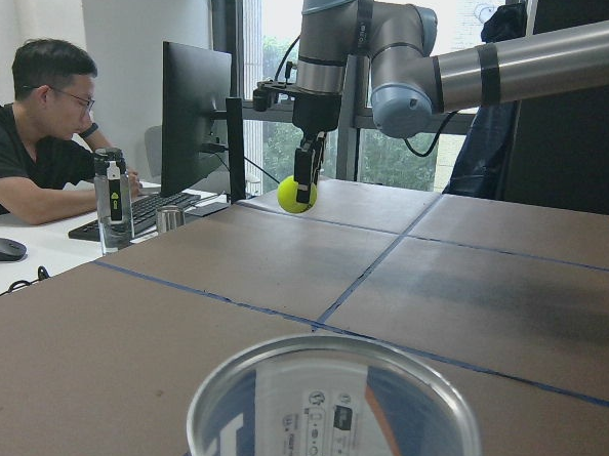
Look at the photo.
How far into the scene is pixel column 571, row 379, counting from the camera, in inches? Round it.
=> 20 in
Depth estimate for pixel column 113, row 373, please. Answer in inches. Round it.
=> 19 in
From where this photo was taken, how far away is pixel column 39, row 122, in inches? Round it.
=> 55 in
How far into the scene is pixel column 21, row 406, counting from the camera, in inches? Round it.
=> 17 in
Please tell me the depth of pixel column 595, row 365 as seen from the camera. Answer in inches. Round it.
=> 21 in
